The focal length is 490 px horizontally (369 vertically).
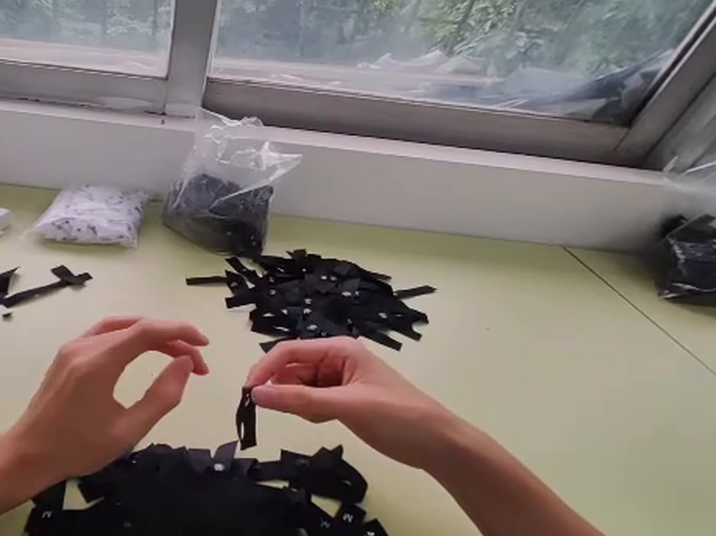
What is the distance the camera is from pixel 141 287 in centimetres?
48.4

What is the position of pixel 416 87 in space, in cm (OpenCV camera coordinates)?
(10.5, -42.1, 87.0)

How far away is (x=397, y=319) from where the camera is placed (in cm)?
55.1

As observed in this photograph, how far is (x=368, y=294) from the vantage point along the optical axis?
1.808 ft

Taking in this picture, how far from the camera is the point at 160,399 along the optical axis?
0.28 meters

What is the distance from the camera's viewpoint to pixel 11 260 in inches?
17.59

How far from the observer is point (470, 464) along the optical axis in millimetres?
337

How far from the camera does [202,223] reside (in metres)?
0.51

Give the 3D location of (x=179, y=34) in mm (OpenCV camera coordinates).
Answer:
(-210, -382, 524)

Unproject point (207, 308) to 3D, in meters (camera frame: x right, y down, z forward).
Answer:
(-0.148, 0.056, 0.483)

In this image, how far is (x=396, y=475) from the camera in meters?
0.39

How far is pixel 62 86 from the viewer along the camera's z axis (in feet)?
1.88
